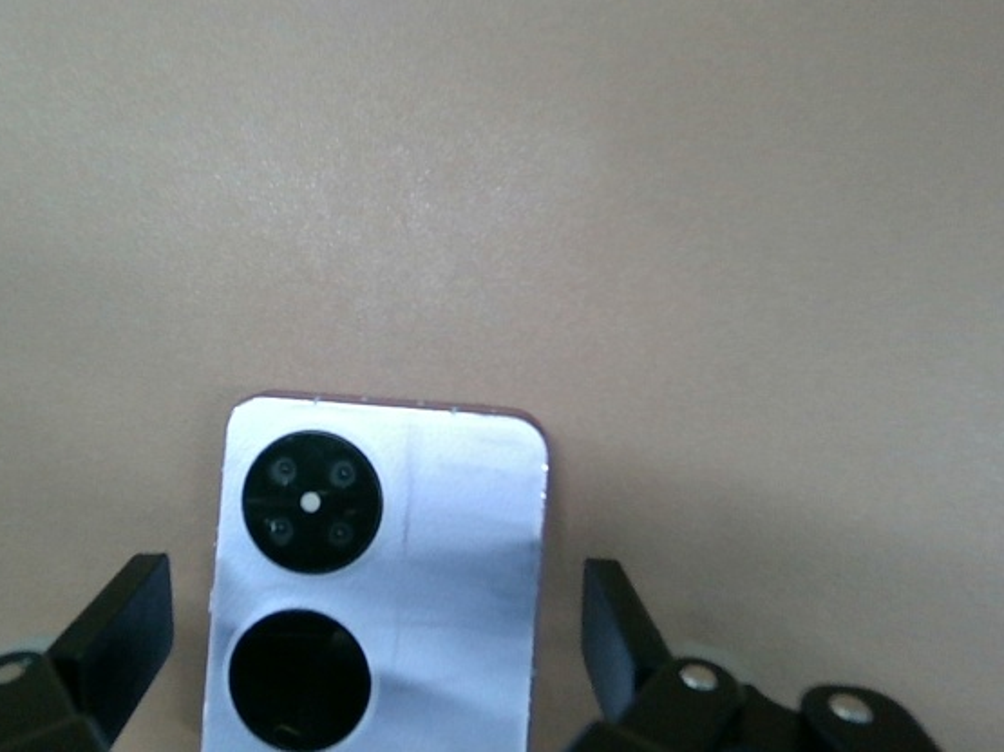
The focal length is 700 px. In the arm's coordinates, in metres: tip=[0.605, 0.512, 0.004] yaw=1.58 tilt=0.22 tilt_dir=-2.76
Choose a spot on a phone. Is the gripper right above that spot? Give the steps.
Phone: at (378, 590)
Where the gripper would land: (383, 575)
Gap right in the picture ≈ 0.000 m
Gap up in the picture ≈ -0.002 m
Picture right, in the arm's axes = (cos(yaw), sin(yaw)) = (cos(1.58), sin(1.58)) = (-0.009, 1.000)
Picture up, in the arm's axes = (-sin(yaw), cos(yaw)) = (-1.000, -0.009)
Move = gap right × picture right + gap up × picture up = 0.000 × (-0.009, 1.000) + (-0.002) × (-1.000, -0.009) = (0.002, 0.000) m
Goal = tip + move = (0.605, 0.512) + (0.002, 0.000) = (0.607, 0.512) m
Distance to move = √(0.002² + 0.000²) = 0.002 m
Lined up (within 0.02 m)? 0.002 < 0.02, so yes
